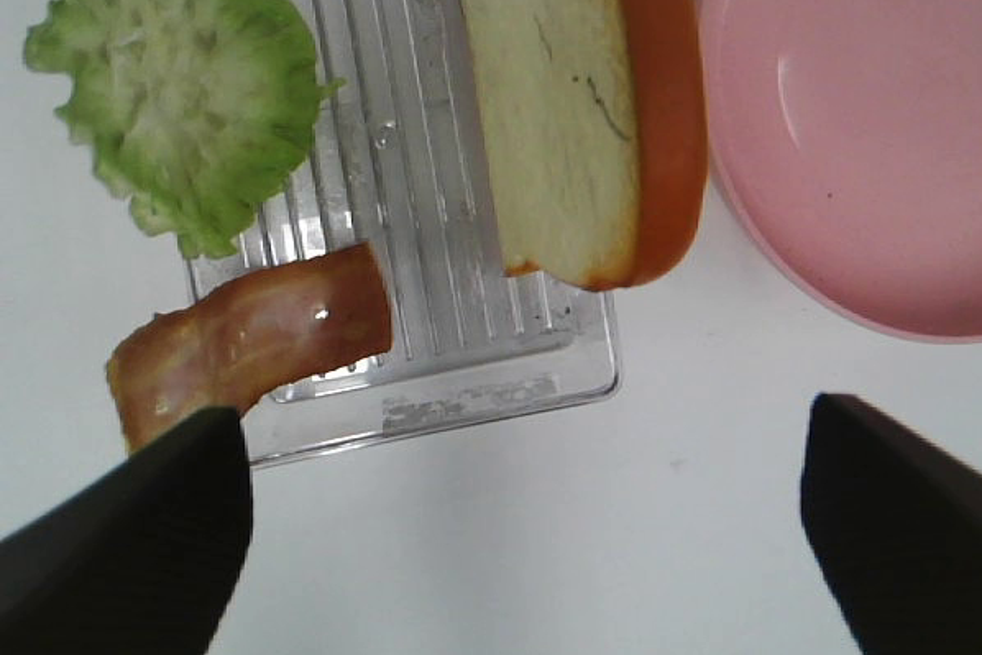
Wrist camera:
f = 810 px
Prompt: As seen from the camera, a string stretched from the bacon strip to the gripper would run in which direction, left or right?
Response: right

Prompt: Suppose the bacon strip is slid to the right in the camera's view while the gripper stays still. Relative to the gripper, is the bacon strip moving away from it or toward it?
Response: toward it

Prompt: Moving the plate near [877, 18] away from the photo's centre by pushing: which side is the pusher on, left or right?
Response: left

